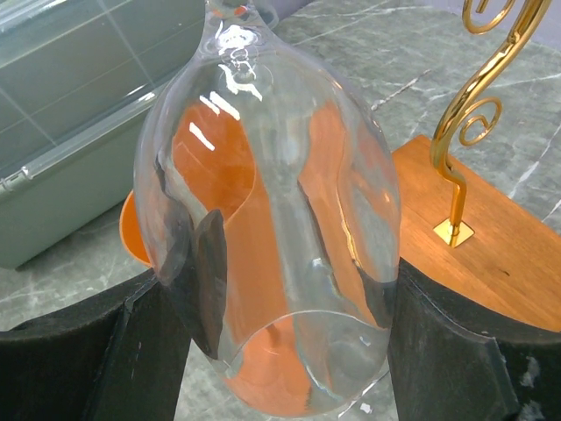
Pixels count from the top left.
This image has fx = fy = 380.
If you measured from the camera, how much farther would pixel x=31, y=173 be than pixel x=375, y=391 (cm)? Return JSON. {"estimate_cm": 8.6}
Compare the depth of pixel x=214, y=123 and pixel x=560, y=181; which is closer to the camera? Return JSON. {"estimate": "pixel x=214, y=123"}
Distance, pixel x=31, y=173 to pixel x=533, y=186 (cm)? Return JSON. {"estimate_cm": 47.7}
does pixel x=1, y=267 sit closer to the lens than pixel x=533, y=186 does
Return JSON. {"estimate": false}
Find the real distance, not the image one, between pixel x=375, y=391 and pixel x=1, y=267. (in cm) Return JSON. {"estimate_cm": 42.5}
Let me check the distance from pixel x=560, y=181 to pixel x=465, y=164. (in cm) Return JSON. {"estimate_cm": 8.6}
i need the depth for pixel x=465, y=164
(in cm) Return JSON. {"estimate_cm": 38.0}
